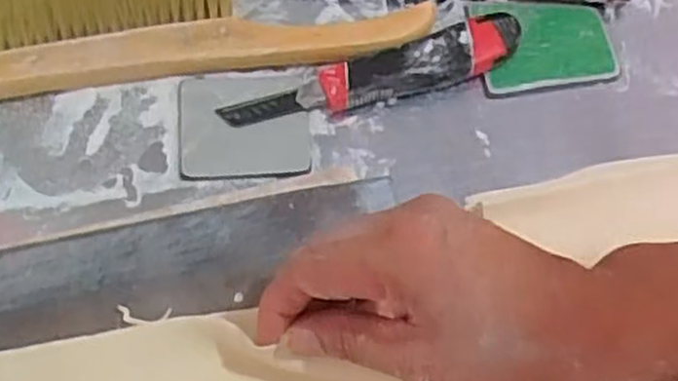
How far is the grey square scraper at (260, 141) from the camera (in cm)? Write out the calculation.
Opposite edges: (178, 126), (309, 126)
True span across the line of sight: about 8.6 cm
Span in pixels = 309 - 178 = 131 px
Focal length: about 770 px
Depth = focal length * true span / span in pixels = 770 * 8.6 / 131 = 50.5 cm
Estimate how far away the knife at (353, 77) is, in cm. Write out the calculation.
Opposite edges: (228, 125), (520, 29)
True span across the line of sight: about 20.5 cm
Span in pixels = sqrt((520 - 228)^2 + (125 - 29)^2) = 307 px
Depth = focal length * true span / span in pixels = 770 * 20.5 / 307 = 51.4 cm
